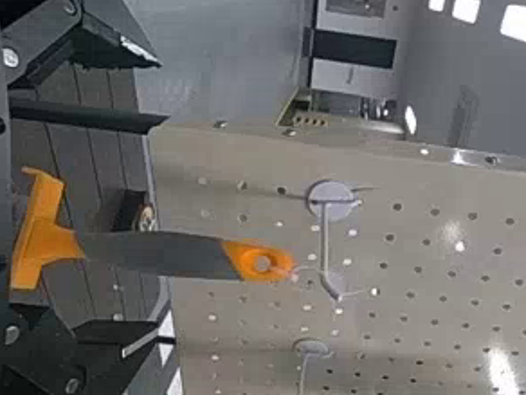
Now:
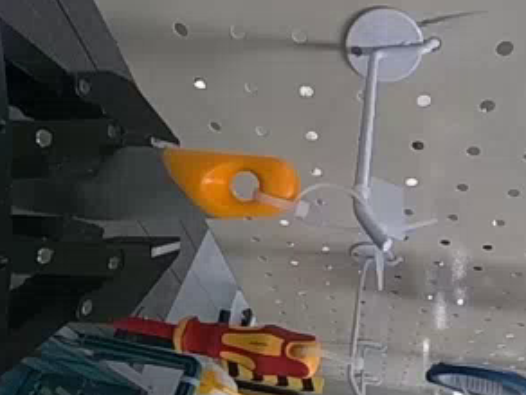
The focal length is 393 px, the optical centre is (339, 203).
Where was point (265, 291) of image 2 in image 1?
[211, 393]
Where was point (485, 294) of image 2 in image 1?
[398, 384]
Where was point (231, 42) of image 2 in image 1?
[236, 191]
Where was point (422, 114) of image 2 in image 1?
[352, 241]
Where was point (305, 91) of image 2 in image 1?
[278, 223]
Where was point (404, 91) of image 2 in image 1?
[341, 226]
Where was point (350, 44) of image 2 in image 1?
[311, 198]
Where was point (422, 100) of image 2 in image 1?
[351, 232]
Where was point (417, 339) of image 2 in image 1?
out of view
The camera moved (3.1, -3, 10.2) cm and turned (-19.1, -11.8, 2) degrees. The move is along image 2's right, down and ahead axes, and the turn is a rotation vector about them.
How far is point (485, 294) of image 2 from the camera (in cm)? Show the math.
Same point in image 1: (398, 384)
Lens distortion: small
Corrected for the turn = (398, 384) rotated by (19.1, 11.8, -2) degrees = (480, 243)
Shift in y = 243 − 294 = -51 px
Pixels from centre = 243 − 203 = 40 px
Depth = (focal length × move down − pixels from centre × move ahead) / shift = (393 × (-3) − 40 × 10.2) / (-51) = (-1179 − 408) / (-51) = -1587 / (-51) = 31.1 cm
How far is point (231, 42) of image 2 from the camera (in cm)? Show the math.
Same point in image 1: (236, 191)
Lens distortion: small
Corrected for the turn = (236, 191) rotated by (19.1, 11.8, -2) degrees = (313, 58)
Shift in x = 313 − 231 = 82 px
Pixels from centre = 313 − 339 = -26 px
Depth = (focal length × move right − pixels from centre × move ahead) / shift = (393 × 3.1 − (-26) × 10.2) / 82 = (1218.3 − (-265.2)) / 82 = 1483.5 / 82 = 18.1 cm
